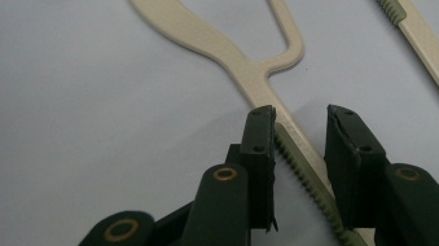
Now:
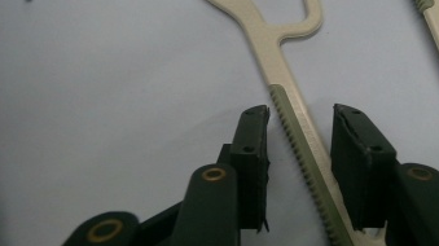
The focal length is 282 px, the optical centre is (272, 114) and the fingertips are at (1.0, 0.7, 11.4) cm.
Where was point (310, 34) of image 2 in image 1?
[295, 63]
